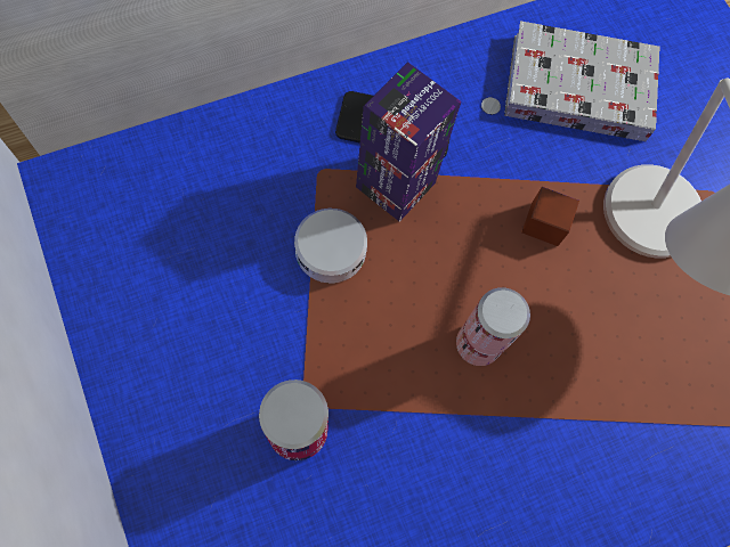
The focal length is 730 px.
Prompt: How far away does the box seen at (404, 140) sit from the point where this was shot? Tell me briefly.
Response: From the viewpoint of this photo, the box seen at (404, 140) is 73.8 cm away.

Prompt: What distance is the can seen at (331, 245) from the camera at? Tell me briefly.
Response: From the lens, the can seen at (331, 245) is about 85.1 cm away.

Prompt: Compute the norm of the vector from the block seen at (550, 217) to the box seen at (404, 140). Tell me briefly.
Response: Between the block seen at (550, 217) and the box seen at (404, 140), the distance is 22.9 cm.

